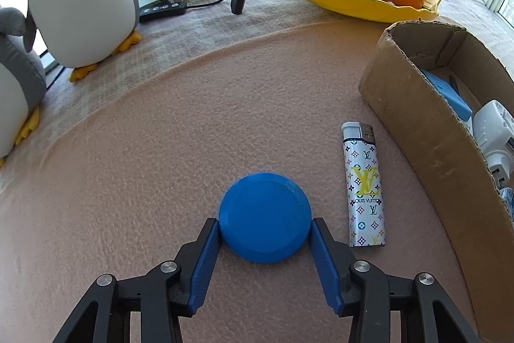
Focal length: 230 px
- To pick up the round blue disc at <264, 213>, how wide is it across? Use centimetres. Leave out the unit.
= 4.8
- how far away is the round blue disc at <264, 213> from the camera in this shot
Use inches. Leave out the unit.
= 4.4
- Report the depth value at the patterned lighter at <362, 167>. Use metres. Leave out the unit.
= 0.128
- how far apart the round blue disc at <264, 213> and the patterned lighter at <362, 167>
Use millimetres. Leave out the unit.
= 65
